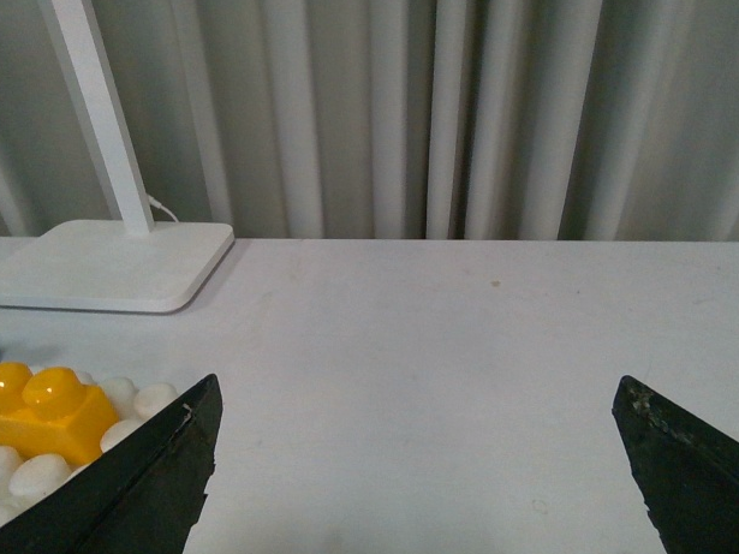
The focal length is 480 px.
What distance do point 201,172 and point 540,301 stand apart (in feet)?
1.351

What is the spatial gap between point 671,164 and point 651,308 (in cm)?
22.6

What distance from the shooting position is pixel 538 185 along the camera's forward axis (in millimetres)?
531

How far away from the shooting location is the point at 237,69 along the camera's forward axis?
1.679 feet

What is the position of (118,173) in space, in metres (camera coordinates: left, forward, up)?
(0.252, 0.477, 0.104)

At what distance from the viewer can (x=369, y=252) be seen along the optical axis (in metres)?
0.506

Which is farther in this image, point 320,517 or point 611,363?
point 611,363

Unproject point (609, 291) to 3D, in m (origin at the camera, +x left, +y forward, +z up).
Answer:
(-0.220, 0.437, -0.013)

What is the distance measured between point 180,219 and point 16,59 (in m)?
0.236

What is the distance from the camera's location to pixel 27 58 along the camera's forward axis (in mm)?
515

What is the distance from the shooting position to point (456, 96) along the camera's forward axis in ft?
1.604

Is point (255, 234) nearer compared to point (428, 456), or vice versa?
point (428, 456)

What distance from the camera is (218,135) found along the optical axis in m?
0.536

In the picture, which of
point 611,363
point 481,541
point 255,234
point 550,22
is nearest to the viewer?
point 481,541

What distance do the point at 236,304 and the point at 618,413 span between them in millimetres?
373

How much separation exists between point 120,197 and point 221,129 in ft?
0.439

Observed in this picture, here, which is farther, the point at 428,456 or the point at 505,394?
the point at 505,394

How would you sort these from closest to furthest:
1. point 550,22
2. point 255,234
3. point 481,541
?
point 481,541 → point 550,22 → point 255,234

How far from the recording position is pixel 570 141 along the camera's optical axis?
0.500 m

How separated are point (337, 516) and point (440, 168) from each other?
380 millimetres

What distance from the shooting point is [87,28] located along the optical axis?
41.2 cm

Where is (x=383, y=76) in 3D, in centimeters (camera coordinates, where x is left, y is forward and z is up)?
(-1.5, 49.1, 20.6)

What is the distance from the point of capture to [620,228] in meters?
0.575
